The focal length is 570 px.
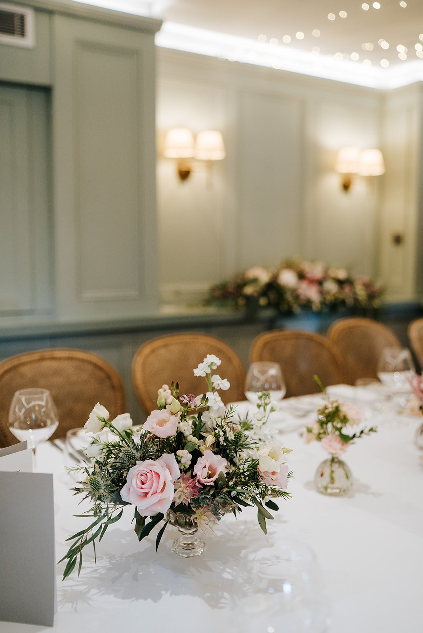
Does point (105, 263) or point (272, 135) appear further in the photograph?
point (272, 135)

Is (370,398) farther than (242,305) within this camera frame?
No

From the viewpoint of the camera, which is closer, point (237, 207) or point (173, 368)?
point (173, 368)

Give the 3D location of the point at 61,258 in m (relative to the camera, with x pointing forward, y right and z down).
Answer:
(2.95, -0.78, -0.30)

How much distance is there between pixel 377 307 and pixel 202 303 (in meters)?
1.18

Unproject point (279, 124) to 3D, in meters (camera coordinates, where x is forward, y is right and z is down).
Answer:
(4.10, 0.49, -1.39)

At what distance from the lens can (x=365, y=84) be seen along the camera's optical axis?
4.58m

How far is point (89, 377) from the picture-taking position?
1870 mm

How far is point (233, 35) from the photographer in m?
3.62

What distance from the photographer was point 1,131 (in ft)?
9.50

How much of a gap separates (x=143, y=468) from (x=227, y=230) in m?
3.24

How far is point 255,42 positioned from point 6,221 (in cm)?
215

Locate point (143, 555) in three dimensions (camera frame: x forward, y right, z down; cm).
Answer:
(95, -11, 40)

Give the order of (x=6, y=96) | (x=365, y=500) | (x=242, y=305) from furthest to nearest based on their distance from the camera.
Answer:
(x=242, y=305), (x=6, y=96), (x=365, y=500)

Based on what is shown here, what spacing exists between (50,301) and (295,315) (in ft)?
4.89

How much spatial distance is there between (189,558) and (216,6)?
3.04 meters

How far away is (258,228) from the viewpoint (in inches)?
161

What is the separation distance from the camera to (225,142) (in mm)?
3887

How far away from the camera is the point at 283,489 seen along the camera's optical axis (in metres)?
0.96

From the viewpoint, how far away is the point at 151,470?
80 centimetres

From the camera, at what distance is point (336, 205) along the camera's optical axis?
4469mm

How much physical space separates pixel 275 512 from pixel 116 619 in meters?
0.41

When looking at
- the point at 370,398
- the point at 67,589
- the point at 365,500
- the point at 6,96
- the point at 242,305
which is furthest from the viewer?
the point at 242,305
